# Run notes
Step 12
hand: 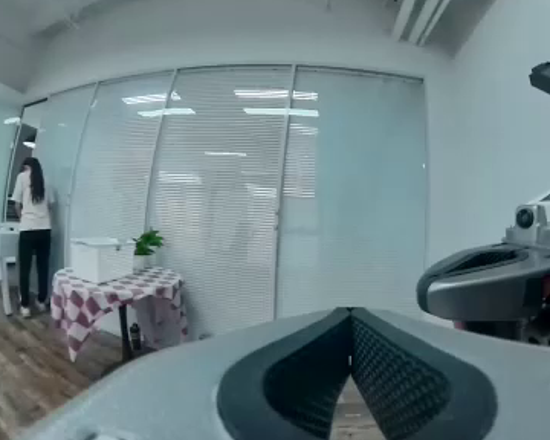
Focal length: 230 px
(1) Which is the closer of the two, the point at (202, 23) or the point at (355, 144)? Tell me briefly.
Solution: Going with the point at (355, 144).
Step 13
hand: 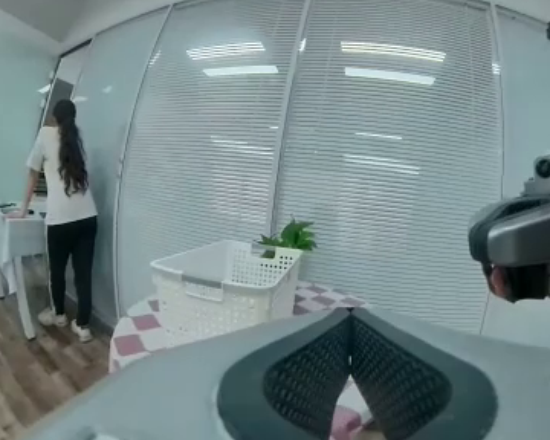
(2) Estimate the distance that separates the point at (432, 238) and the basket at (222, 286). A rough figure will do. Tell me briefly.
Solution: 0.9 meters
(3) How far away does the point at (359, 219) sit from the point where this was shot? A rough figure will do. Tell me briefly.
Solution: Roughly 1.0 meters from the viewpoint.
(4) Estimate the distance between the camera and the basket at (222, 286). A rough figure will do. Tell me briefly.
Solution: Estimated at 0.4 meters.
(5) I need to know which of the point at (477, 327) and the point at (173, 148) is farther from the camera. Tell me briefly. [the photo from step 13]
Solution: Looks like the point at (173, 148).
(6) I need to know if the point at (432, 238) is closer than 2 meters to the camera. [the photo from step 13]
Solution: yes
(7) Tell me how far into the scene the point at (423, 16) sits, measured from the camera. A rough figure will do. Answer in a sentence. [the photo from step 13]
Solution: It's about 0.8 meters away.
